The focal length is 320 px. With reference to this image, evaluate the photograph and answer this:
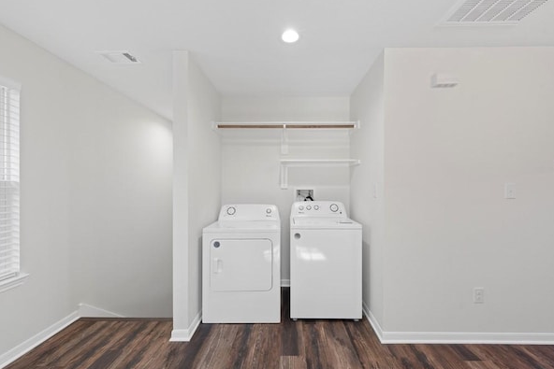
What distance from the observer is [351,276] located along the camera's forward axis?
109 inches

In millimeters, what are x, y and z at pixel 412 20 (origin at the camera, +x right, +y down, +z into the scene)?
(870, -1058, 2021)

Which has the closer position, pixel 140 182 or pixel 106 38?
pixel 106 38

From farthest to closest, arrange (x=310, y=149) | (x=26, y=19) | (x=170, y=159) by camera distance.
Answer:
1. (x=170, y=159)
2. (x=310, y=149)
3. (x=26, y=19)

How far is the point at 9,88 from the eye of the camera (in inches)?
87.9

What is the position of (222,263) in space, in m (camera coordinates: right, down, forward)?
(-0.48, 0.70, 2.77)

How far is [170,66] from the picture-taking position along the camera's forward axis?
9.42ft

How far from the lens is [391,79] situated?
2428mm

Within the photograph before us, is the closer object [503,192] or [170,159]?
[503,192]

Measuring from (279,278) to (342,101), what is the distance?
2220 mm

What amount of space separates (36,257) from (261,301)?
5.89 ft

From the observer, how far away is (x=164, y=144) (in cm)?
494

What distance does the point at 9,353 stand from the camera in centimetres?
217

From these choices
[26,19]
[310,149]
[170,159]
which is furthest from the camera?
[170,159]

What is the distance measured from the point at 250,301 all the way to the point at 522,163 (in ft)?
8.08

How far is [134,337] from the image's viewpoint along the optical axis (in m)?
2.51

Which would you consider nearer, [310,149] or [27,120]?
[27,120]

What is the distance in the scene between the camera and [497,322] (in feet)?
7.81

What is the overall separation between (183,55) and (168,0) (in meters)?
0.69

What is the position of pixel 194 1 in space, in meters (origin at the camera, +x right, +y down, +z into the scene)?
(-0.48, -1.07, 1.85)

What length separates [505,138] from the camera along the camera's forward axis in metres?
2.40

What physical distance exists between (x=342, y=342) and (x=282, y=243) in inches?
60.9

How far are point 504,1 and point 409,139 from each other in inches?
38.8
